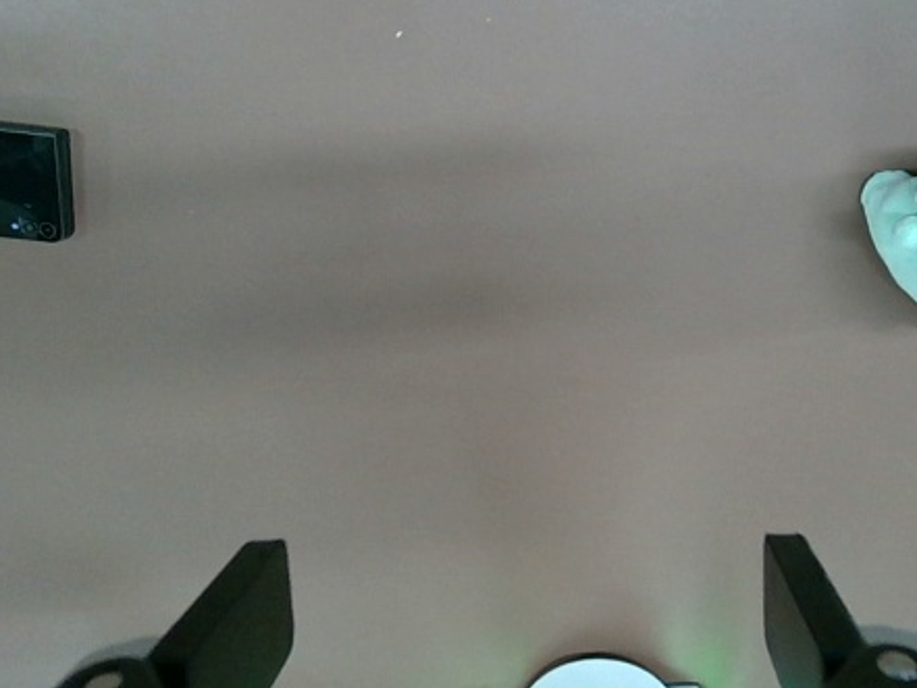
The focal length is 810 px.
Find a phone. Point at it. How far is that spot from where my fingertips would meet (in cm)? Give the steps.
Where the fingertips would meet: pixel (528, 551), depth: about 16.4 cm
Phone: pixel (15, 179), depth: about 57.3 cm
Ahead = object depth - fingertip depth = 57.3 - 16.4 = 40.9 cm
Right of the fingertips: about -39.6 cm
Down from the fingertips: about -11.7 cm
Total distance = sqrt(ahead^2 + right^2 + down^2) = sqrt(40.9^2 + (-39.6)^2 + (-11.7)^2) = 58.1 cm
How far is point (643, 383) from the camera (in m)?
0.64
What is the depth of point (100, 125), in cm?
57.8
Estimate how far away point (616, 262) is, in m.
0.61
